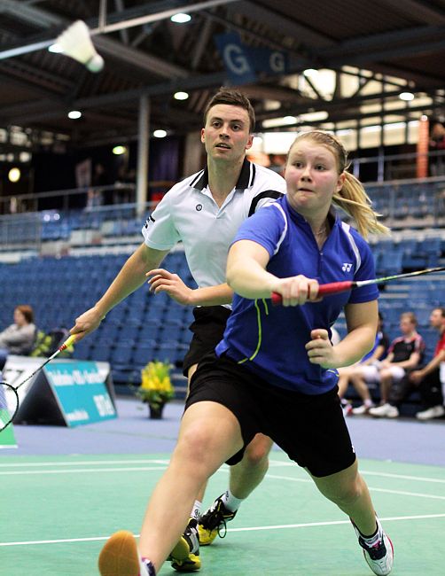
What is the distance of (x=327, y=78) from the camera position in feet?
93.2

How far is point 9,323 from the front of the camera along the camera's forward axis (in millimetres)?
22953

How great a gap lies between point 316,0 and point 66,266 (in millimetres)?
8785

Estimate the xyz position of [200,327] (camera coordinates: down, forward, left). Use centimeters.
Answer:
(18, 462, 10)

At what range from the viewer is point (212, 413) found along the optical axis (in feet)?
11.4

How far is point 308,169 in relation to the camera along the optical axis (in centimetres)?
357

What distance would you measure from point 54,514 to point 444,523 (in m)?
2.24

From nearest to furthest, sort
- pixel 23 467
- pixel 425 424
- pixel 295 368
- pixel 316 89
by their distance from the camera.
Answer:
pixel 295 368
pixel 23 467
pixel 425 424
pixel 316 89

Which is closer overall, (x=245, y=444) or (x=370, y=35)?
(x=245, y=444)

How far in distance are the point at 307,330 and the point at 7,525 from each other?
8.01 feet

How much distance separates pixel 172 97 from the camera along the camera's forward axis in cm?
3030

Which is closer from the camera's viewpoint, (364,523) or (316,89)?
(364,523)

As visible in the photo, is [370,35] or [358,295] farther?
[370,35]

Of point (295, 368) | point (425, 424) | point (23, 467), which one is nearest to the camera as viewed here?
point (295, 368)

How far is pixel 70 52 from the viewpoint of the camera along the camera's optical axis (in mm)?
19688

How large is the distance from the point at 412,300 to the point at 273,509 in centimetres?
1100

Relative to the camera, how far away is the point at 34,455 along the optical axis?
29.4ft

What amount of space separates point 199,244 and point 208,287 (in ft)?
1.23

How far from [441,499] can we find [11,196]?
108 ft

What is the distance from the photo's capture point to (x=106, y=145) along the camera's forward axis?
35.3 m

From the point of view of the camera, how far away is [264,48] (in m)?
22.6

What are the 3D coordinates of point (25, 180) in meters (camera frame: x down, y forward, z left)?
(-4.14, 38.25, 7.57)

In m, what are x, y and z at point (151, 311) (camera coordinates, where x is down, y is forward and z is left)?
(0.47, 19.98, 1.43)
